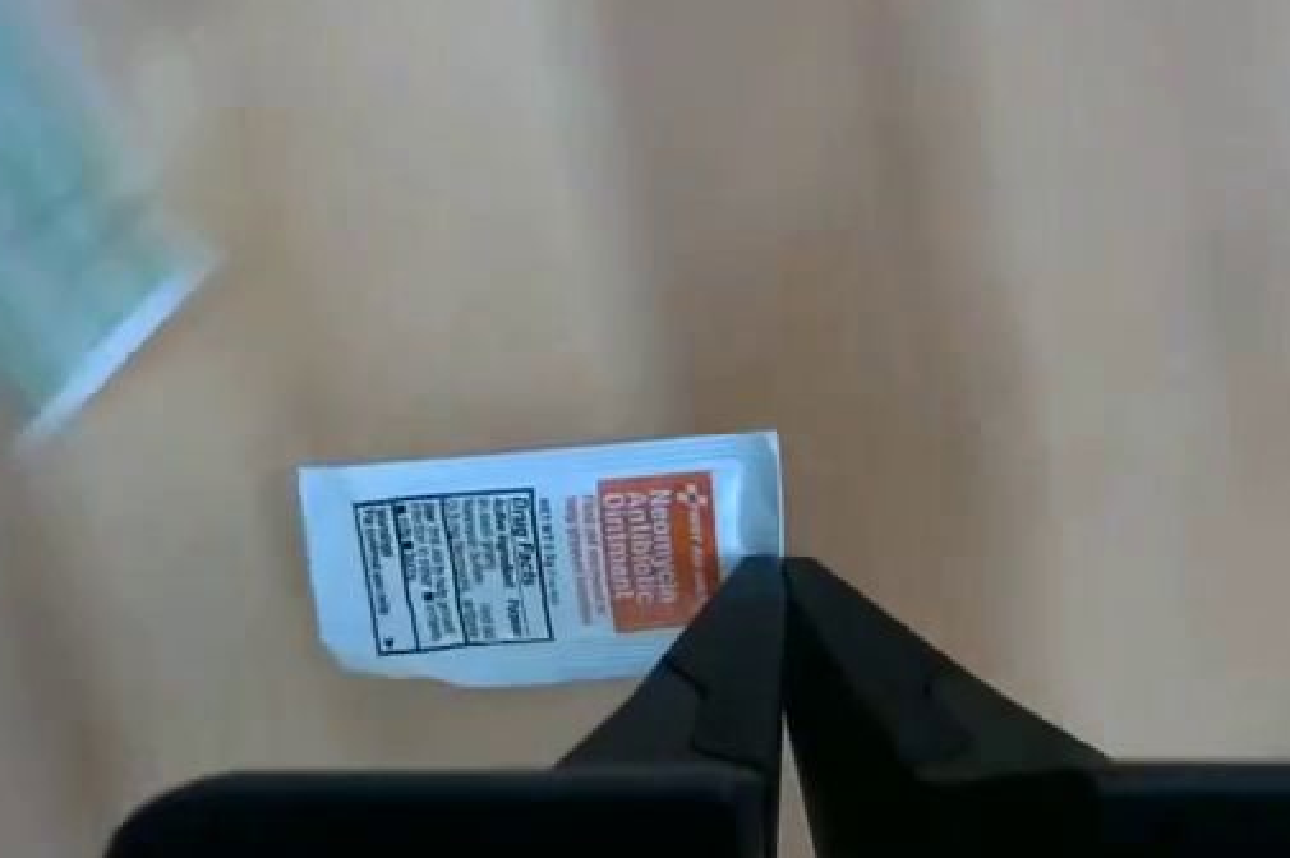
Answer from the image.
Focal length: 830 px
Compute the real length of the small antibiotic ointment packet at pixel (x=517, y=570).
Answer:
Around 65 millimeters
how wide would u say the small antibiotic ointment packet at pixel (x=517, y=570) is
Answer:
Around 32 millimeters
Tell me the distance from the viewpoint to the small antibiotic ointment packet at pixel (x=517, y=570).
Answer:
Around 111 millimeters
